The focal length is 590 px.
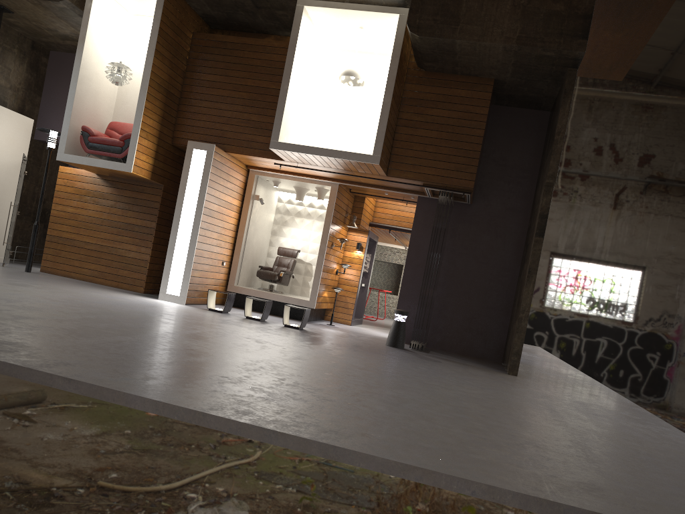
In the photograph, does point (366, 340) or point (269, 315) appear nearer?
point (366, 340)

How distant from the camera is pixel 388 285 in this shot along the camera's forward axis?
2271cm

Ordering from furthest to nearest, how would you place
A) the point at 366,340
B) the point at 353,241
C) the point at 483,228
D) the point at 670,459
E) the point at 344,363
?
the point at 353,241
the point at 483,228
the point at 366,340
the point at 344,363
the point at 670,459

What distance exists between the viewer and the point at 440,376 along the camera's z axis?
311 inches

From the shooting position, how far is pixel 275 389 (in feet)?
16.3

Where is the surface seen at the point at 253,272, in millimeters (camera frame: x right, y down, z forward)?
(-2083, -324, 13817)

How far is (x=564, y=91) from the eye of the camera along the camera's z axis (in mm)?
9603

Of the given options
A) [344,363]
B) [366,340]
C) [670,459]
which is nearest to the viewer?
[670,459]

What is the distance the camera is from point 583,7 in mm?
8964

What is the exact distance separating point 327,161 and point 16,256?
8.53m

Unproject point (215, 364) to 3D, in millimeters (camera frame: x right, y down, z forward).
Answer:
(-1206, 736, 5606)

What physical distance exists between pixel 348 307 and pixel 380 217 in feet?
9.10

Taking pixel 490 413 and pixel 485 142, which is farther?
pixel 485 142

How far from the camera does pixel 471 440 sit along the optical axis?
14.8 feet

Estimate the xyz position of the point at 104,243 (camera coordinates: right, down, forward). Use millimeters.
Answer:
(-4878, -875, 12153)

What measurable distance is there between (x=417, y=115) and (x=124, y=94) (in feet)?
19.9

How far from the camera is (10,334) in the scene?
514 cm

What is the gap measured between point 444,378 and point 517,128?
635cm

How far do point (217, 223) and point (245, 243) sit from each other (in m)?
1.25

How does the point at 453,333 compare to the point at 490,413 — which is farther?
the point at 453,333

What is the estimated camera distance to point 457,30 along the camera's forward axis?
935 cm

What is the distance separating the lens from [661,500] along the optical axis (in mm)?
3799

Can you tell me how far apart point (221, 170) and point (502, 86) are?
555 centimetres
